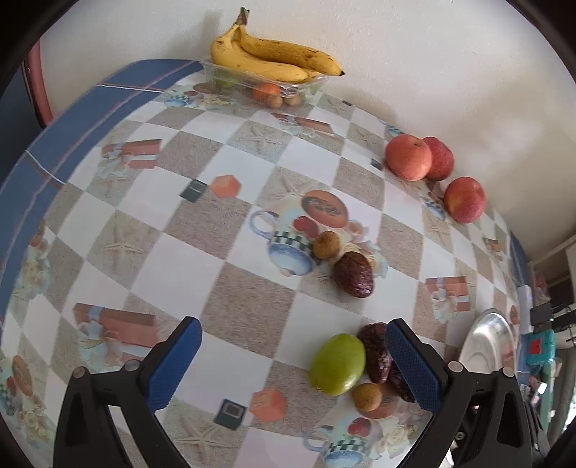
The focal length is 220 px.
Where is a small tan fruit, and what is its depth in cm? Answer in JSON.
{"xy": [327, 244], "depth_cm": 18.6}
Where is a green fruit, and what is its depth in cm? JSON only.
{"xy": [337, 368], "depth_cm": 13.5}
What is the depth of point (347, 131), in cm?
29.6
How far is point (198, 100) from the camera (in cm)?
25.0
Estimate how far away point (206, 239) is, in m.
0.18
